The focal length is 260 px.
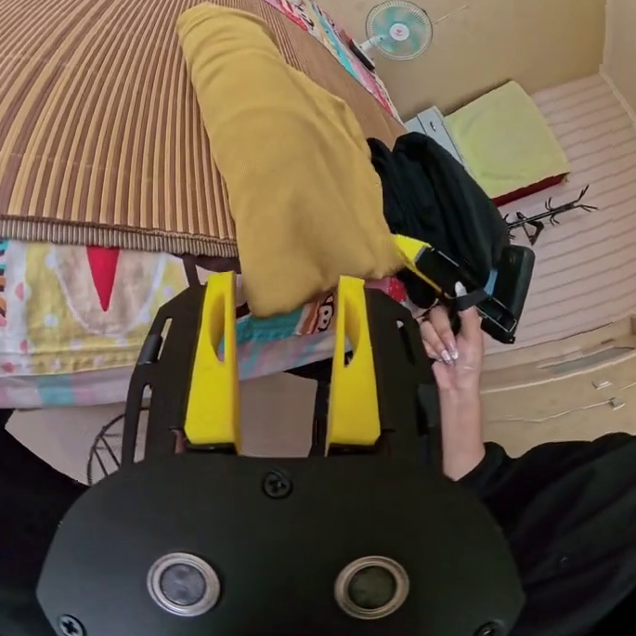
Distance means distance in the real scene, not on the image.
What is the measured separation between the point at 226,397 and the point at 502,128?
2915mm

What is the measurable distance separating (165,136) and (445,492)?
23.4 centimetres

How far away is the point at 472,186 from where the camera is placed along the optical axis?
44.1cm

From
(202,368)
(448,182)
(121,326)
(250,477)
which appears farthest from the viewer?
(448,182)

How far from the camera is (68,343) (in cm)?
9.9

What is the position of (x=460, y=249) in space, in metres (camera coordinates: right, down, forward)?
(0.292, -0.129, 0.478)

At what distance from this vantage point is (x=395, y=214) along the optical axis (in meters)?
0.481

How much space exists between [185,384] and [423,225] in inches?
20.91

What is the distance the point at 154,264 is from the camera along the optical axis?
13.6cm

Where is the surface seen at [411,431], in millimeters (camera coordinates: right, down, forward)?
(27, 33, 70)

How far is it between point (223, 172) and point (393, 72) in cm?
230.2

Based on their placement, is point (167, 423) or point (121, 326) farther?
point (121, 326)

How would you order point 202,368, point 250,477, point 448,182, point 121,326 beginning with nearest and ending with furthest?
point 250,477
point 202,368
point 121,326
point 448,182

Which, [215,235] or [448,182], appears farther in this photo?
[448,182]

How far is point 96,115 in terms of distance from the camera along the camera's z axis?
0.093 metres

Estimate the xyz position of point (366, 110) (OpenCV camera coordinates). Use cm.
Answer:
(18.4, -68.7, 70.4)

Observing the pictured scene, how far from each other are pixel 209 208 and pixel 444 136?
2594 millimetres

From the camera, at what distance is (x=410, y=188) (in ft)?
1.525

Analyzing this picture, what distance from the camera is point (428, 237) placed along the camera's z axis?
49.5cm

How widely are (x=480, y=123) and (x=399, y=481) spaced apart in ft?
9.630

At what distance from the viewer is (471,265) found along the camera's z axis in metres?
0.483

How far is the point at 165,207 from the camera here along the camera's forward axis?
0.136 m
